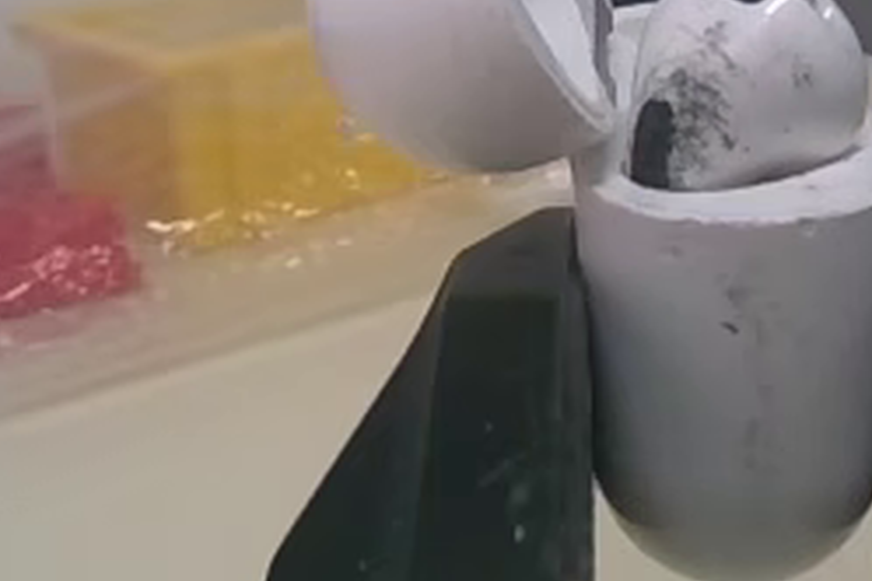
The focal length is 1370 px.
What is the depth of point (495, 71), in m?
0.08
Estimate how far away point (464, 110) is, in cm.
7.8
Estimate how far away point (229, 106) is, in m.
0.51
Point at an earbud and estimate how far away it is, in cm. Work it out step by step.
Pixel: (751, 61)
Edge pixels: (635, 75), (866, 75)
Size in the image = 866 - 635 = 231 px
Physical size ≈ 1.4 cm
Depth = focal length × physical size / size in the image = 1370 × 1.4 / 231 = 8.3 cm
